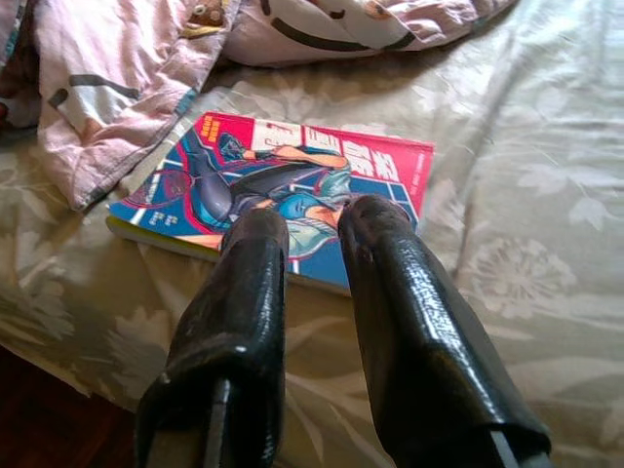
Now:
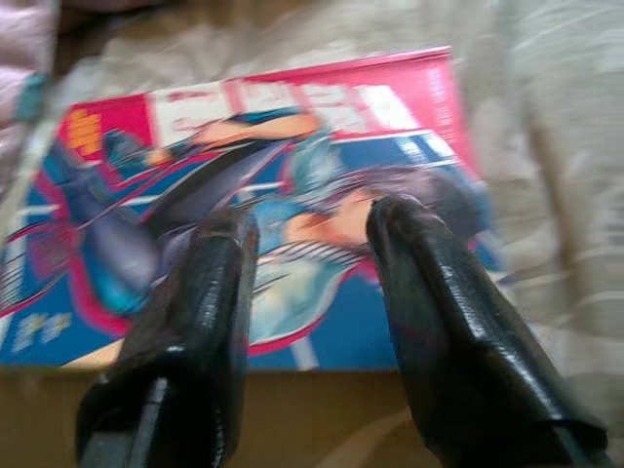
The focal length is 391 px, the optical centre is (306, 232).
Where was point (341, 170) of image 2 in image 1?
[349, 190]
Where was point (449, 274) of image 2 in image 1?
on the gripper
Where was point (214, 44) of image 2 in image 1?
[301, 102]
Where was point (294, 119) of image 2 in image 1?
[334, 158]
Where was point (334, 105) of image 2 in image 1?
[359, 157]
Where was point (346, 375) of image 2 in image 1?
[313, 285]
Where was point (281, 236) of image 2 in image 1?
[304, 213]
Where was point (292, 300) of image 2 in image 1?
[299, 243]
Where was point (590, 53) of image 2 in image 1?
[518, 173]
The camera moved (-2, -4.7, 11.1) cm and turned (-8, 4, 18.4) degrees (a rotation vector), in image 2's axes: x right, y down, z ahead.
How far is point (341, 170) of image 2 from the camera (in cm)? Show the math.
Match in image 1: (349, 190)
Lens distortion: small
With the camera's turn undone = (349, 190) rotated by (8, -4, -18.4) degrees = (298, 127)
Disparity in x = 298 - 341 = -43 px
Pixels from centre = 298 - 306 = -8 px
Depth = (focal length * move right - pixels from centre * move ahead) / disparity = (391 * (-2) - (-8) * 11.1) / (-43) = (-782 - (-88.8)) / (-43) = -693.2 / (-43) = 16.1 cm
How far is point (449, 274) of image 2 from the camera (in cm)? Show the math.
Match in image 1: it moves with the camera, so can't triangulate
Depth: about 6.3 cm
